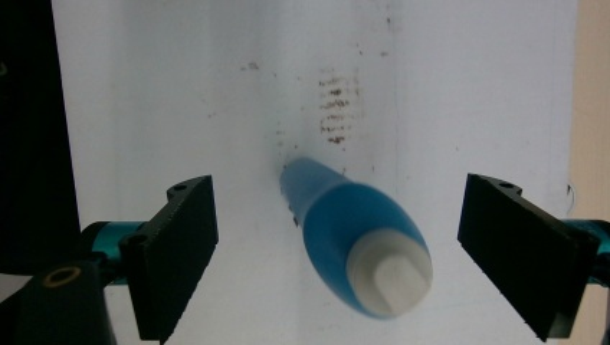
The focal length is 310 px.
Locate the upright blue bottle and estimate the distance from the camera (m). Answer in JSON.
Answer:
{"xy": [351, 230], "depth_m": 0.133}

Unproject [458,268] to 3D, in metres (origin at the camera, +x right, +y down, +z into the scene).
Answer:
(0.166, 0.104, 0.337)

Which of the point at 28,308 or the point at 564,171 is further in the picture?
the point at 564,171

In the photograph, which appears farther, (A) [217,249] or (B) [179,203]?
(A) [217,249]

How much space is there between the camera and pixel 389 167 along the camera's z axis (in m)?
0.31

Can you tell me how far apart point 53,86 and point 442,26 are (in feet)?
1.36

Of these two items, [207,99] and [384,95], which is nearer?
[207,99]

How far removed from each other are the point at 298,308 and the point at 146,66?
0.27 metres

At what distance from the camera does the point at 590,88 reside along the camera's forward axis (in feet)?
1.11

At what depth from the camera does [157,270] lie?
0.227ft

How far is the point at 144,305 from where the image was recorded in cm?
6.7

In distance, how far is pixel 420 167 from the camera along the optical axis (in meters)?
0.32

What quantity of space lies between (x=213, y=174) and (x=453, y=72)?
0.26 metres

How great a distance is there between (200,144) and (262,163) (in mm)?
59

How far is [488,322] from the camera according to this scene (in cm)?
34.9

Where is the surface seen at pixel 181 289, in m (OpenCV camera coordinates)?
(-0.031, 0.030, 0.080)

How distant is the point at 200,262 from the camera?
9.2 cm

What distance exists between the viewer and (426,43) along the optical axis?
0.31m
